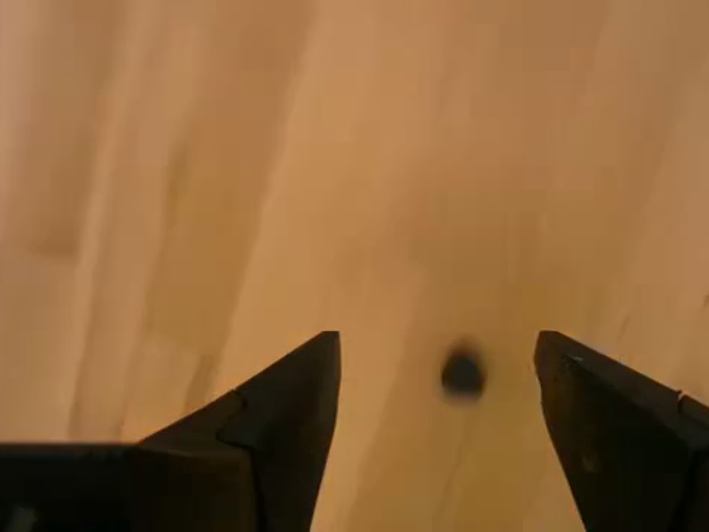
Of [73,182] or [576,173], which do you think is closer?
[576,173]

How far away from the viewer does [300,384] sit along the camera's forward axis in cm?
7.8

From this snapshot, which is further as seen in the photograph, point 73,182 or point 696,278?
point 73,182

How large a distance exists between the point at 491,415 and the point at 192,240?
0.635 ft

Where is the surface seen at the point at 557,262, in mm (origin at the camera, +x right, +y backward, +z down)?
(110, -252, -2)

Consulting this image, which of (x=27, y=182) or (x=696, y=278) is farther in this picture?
(x=27, y=182)

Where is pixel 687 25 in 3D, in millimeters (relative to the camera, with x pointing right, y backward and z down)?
(170, -232, -122)

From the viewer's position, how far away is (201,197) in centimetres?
26.7

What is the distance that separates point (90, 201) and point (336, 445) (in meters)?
0.194

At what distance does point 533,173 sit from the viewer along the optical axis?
0.248m

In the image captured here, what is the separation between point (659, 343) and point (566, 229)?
0.082m

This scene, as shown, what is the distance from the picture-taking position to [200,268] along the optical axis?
0.891 feet

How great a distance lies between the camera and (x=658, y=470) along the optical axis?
0.059 m

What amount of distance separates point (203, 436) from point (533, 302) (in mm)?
226

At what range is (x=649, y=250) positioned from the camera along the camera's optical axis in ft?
0.807

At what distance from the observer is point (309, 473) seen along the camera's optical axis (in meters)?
0.086

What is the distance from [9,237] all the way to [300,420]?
277 millimetres

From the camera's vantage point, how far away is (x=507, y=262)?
0.835 ft

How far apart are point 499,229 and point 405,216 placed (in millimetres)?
51

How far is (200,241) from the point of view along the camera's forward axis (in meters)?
0.270

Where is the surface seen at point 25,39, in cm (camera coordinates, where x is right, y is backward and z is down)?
(-17.6, -26.7, -12.2)
